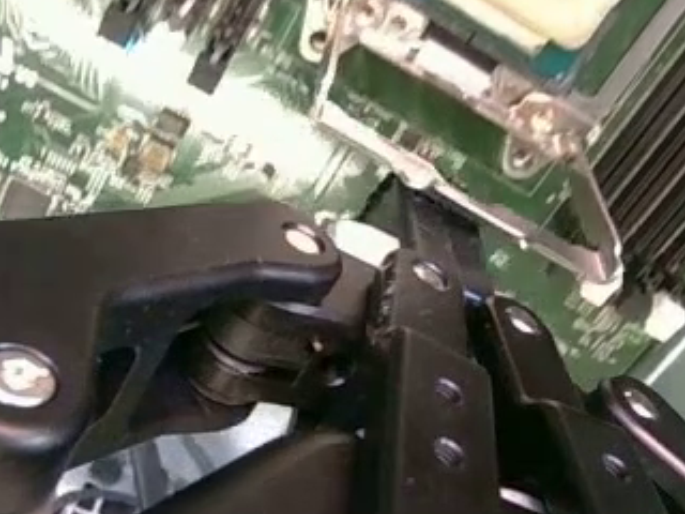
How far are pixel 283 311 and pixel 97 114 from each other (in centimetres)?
11.2

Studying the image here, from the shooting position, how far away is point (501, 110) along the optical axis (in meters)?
0.194

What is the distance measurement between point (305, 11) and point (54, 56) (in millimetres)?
59

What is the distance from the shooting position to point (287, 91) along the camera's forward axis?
19.9 centimetres

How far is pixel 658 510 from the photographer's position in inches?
3.56

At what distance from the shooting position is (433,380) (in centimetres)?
9.4

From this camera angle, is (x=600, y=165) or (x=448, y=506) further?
(x=600, y=165)

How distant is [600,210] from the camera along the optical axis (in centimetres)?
20.3

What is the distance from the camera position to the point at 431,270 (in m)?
0.132

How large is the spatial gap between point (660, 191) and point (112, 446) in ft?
0.508

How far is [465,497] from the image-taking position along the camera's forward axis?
7.7 centimetres

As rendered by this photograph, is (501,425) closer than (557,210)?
Yes

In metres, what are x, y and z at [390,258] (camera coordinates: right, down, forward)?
(0.008, 0.000, 0.131)

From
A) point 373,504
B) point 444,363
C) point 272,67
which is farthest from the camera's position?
point 272,67

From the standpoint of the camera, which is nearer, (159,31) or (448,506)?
(448,506)

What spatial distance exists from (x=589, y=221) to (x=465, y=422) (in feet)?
0.421

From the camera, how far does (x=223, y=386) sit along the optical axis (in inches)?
4.40

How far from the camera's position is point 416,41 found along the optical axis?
18.8 centimetres

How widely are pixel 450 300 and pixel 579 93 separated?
0.090 m

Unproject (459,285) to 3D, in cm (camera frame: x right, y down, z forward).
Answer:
(1.8, 0.5, 13.2)

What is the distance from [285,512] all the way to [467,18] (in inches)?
5.34

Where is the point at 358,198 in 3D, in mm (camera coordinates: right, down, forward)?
(4, -15, 212)

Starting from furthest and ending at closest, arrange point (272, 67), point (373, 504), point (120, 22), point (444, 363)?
point (272, 67) → point (120, 22) → point (444, 363) → point (373, 504)
